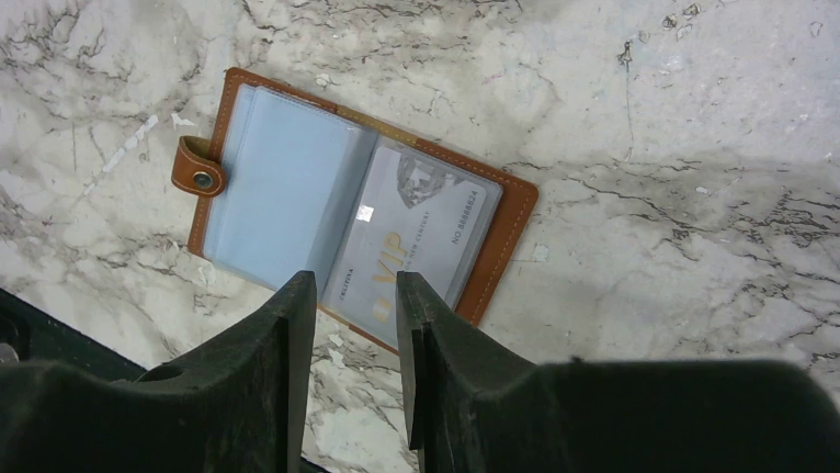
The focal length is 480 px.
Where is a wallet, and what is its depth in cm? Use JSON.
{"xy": [338, 196], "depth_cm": 22.6}
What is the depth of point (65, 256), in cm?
34.4
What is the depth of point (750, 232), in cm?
17.2
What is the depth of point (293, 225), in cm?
23.5
